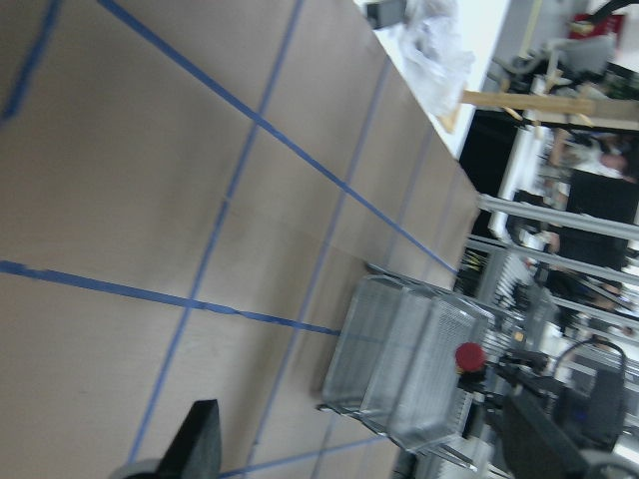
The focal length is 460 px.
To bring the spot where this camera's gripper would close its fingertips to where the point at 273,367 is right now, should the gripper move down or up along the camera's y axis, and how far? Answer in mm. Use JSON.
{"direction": "down", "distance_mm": 93}

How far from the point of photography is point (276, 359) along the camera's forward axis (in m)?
0.540

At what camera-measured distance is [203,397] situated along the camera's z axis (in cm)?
48.5

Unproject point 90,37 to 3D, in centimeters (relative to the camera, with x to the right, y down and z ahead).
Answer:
(-17.7, -15.2, 34.8)

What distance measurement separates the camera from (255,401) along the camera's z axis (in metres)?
0.532

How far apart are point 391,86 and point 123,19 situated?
0.320 meters

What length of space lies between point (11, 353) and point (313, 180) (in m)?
0.321

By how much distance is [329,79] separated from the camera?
50.3cm

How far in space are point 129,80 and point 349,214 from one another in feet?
0.948

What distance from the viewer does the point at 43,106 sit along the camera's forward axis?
0.339m

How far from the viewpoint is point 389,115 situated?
22.80 inches

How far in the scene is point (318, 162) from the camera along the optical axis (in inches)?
20.28

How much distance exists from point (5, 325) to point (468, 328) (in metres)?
0.677

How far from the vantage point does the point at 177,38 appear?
38.9cm

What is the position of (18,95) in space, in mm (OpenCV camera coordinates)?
(-218, -102, 328)

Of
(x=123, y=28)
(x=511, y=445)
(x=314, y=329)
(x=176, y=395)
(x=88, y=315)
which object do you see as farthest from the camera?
(x=314, y=329)

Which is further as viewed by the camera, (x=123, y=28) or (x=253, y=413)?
(x=253, y=413)

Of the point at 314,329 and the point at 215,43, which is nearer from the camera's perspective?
the point at 215,43

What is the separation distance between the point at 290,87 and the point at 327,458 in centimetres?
49.9

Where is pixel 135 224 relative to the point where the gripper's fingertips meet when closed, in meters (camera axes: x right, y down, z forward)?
(-0.176, -0.071, 0.241)

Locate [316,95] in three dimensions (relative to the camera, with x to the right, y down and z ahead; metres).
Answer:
(-0.008, -0.154, 0.495)

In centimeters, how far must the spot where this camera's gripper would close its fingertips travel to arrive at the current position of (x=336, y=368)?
47.1

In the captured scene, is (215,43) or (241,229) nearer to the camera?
(215,43)

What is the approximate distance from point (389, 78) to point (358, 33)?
0.072m

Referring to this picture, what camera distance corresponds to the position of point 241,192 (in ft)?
1.510

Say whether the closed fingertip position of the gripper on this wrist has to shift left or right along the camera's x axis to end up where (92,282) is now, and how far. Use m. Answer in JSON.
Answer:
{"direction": "left", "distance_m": 0.207}

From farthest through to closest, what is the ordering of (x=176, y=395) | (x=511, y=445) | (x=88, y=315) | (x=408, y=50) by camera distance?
(x=408, y=50)
(x=176, y=395)
(x=88, y=315)
(x=511, y=445)
